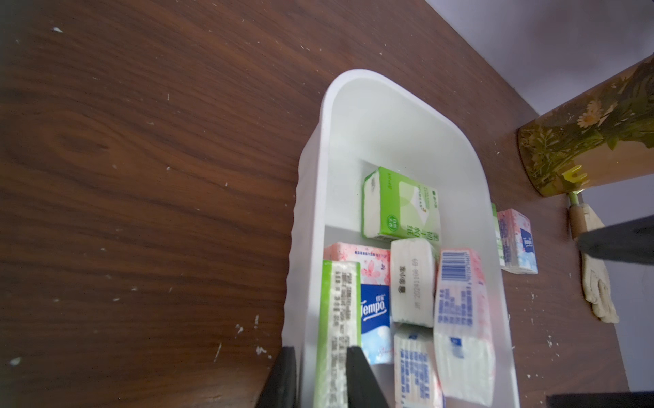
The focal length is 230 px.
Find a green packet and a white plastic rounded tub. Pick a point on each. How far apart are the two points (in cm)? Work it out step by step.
Green packet: pixel (400, 214), depth: about 18.0 cm
White plastic rounded tub: pixel (378, 128), depth: about 18.3 cm
Difference in the image plane: about 6.7 cm
Depth difference = 18.3 - 18.0 = 0.3 cm
Straight-line distance = sqrt(difference in the image plane^2 + depth difference^2) = sqrt(6.7^2 + 0.3^2) = 6.7 cm
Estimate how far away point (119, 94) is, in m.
0.13
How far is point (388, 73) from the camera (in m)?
0.27
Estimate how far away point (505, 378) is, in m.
0.16
